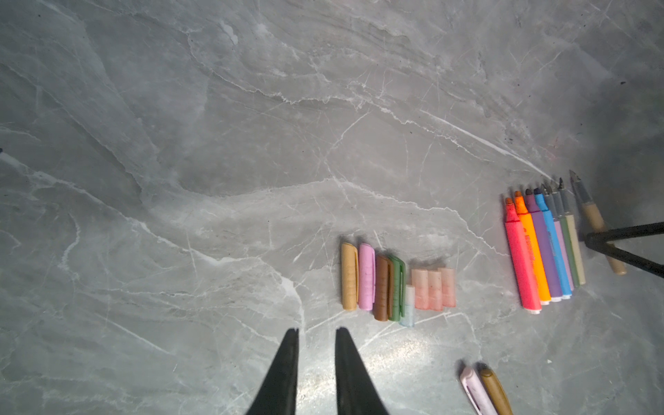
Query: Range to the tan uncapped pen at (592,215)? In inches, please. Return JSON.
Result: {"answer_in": 11.8}
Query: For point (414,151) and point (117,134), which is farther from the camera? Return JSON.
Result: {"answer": "point (414,151)"}
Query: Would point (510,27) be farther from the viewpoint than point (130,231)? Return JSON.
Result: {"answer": true}
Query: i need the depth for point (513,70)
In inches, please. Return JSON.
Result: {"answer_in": 11.7}
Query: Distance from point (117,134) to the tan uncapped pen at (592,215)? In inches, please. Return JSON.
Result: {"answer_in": 21.2}
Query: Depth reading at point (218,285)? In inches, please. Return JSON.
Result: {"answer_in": 8.1}
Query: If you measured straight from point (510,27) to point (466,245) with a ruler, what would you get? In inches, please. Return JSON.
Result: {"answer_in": 10.9}
